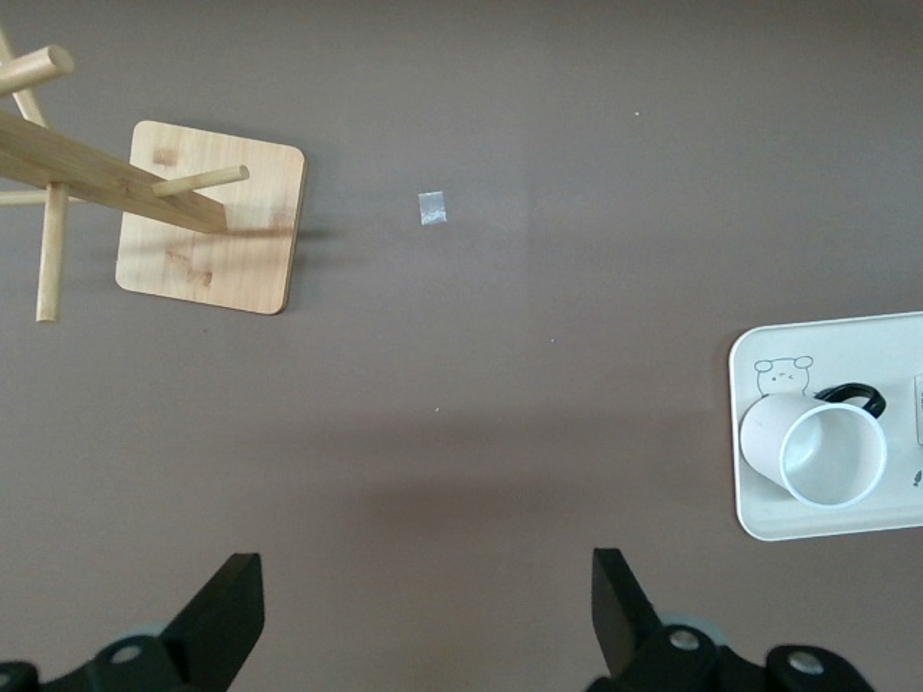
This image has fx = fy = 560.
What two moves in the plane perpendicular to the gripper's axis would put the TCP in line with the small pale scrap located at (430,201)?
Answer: left by 2.4 cm and up by 17.3 cm
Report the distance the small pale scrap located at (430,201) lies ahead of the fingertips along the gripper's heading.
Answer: 38.6 cm
